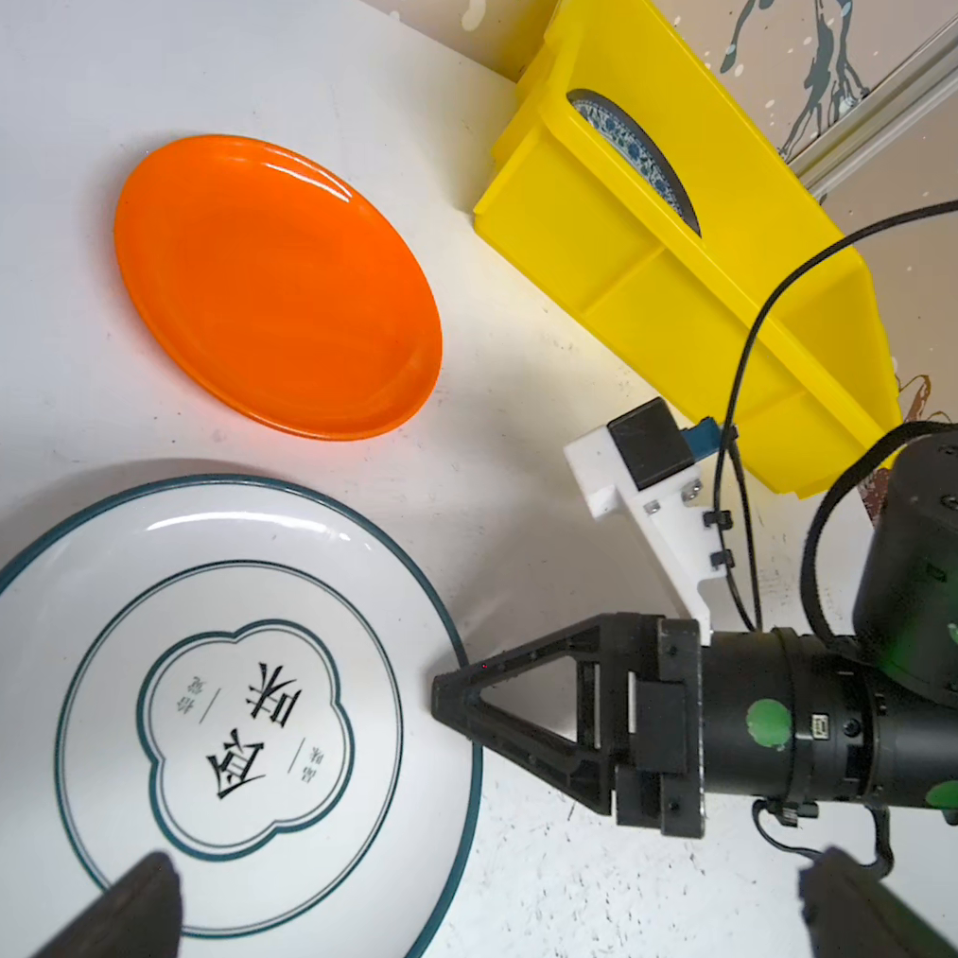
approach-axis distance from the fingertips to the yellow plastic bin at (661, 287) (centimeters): 36.6
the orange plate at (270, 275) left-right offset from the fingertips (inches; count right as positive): -4.1
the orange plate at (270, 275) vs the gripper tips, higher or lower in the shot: higher
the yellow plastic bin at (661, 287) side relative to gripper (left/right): right
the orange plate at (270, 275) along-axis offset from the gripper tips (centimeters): 25.7
